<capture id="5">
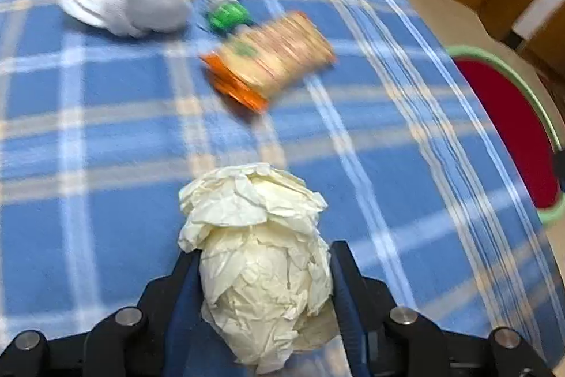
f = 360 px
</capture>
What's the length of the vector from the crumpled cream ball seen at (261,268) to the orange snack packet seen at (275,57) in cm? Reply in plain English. About 14.1 cm apart.
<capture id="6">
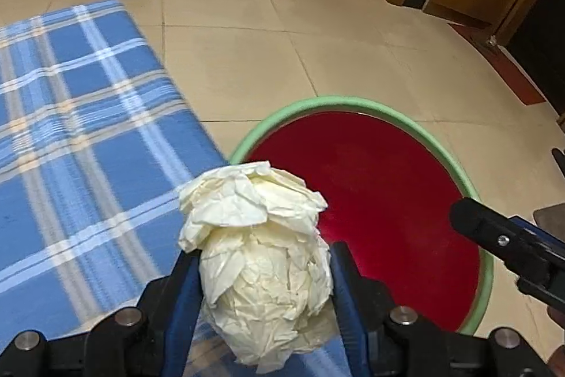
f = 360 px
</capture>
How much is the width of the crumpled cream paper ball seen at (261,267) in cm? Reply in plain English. Approximately 4.0 cm.
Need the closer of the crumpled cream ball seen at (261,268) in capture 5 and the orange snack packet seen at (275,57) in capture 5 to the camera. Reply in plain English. It's the crumpled cream ball.
